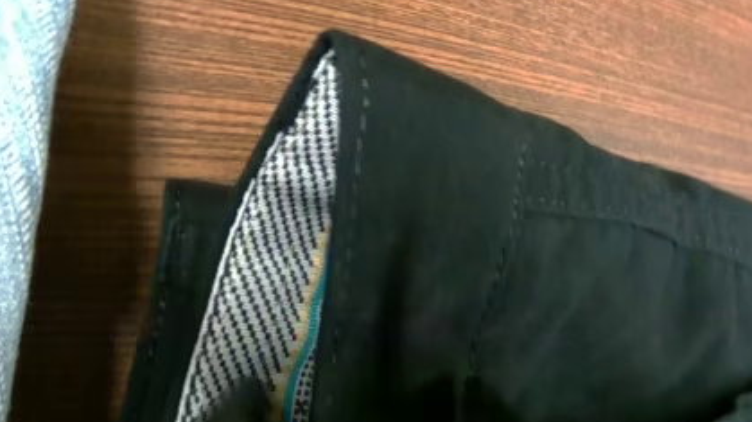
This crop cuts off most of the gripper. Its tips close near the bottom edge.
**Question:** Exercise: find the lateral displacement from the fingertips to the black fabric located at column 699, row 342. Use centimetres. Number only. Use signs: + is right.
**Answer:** 10.3

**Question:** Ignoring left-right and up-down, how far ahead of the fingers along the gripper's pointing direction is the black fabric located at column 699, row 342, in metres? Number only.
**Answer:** 0.070

